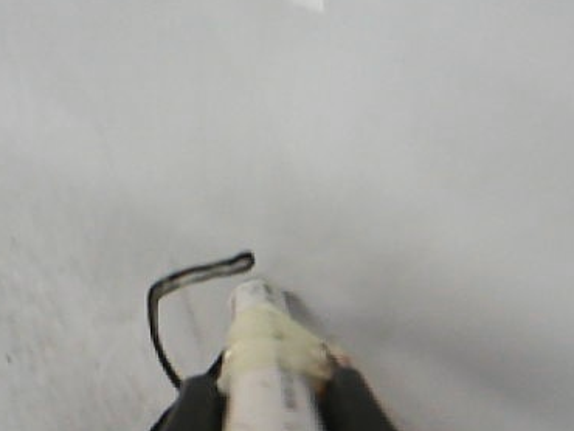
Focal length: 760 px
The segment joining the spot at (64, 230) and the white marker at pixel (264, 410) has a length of 0.16 m.
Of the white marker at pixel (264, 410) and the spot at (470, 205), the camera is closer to the white marker at pixel (264, 410).
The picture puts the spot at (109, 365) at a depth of 0.24 m.
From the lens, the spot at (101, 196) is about 0.23 m away.
